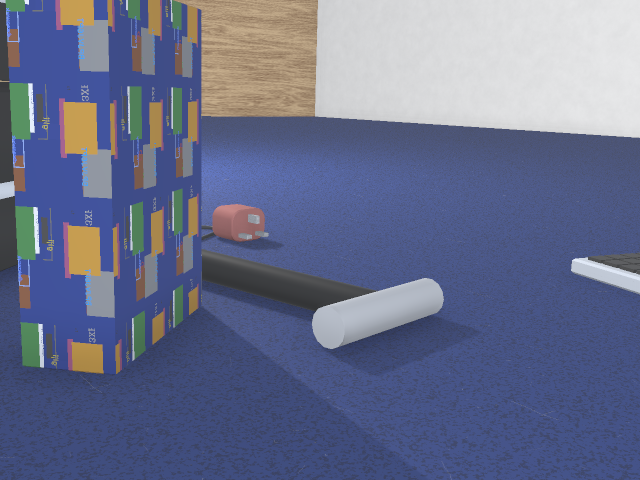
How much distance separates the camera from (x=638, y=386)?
429 mm

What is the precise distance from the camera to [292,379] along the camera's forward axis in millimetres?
425

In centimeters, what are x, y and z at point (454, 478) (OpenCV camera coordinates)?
(5.6, 9.9, 32.0)

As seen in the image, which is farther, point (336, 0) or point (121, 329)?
point (336, 0)

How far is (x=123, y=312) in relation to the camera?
1.402 ft

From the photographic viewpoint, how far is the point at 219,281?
1.997ft

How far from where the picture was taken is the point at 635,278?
63.5cm

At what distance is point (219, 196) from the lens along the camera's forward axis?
114.2 centimetres

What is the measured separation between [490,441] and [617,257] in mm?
397

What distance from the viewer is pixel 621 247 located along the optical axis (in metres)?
0.835

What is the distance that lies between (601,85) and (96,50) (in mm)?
3441

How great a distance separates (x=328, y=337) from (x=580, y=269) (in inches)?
12.47

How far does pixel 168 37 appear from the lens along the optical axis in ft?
1.535

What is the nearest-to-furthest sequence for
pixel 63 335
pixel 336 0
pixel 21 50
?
pixel 21 50 → pixel 63 335 → pixel 336 0

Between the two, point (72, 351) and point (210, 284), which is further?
point (210, 284)

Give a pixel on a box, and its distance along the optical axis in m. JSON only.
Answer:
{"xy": [105, 176], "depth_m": 0.403}

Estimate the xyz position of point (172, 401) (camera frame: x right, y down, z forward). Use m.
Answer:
(-0.075, 0.082, 0.390)

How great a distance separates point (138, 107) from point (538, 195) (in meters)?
0.950
